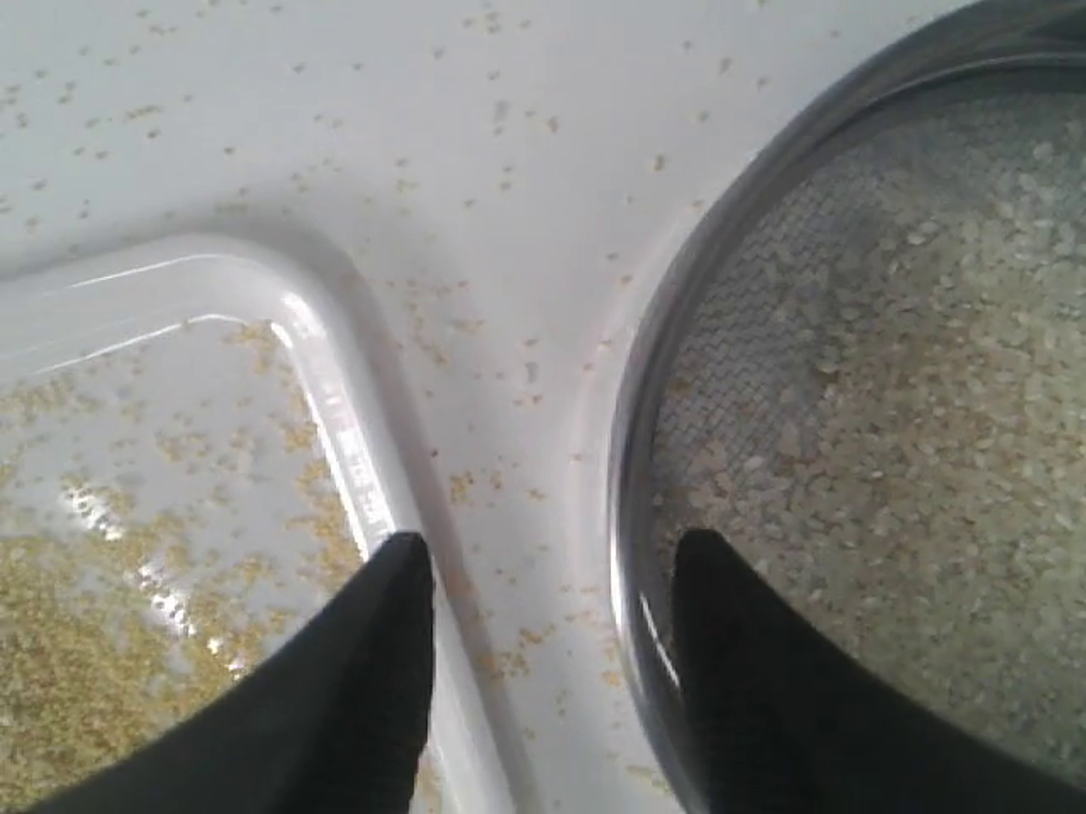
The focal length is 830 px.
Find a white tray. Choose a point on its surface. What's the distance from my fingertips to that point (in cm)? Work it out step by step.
Where the fingertips would meet: pixel (552, 591), depth ≈ 12.0 cm
White tray: pixel (179, 411), depth ≈ 19.3 cm
Ahead = object depth - fingertip depth = 19.3 - 12.0 = 7.3 cm
Right of the fingertips ≈ -8.5 cm
Down from the fingertips ≈ -2.2 cm
Total distance = √(ahead² + right² + down²) = √(7.3² + (-8.5)² + (-2.2)²) = 11.4 cm
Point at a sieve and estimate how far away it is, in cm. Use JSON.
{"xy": [850, 385], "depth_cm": 19.5}
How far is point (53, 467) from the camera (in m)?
0.192
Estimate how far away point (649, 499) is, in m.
0.195
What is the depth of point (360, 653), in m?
0.083
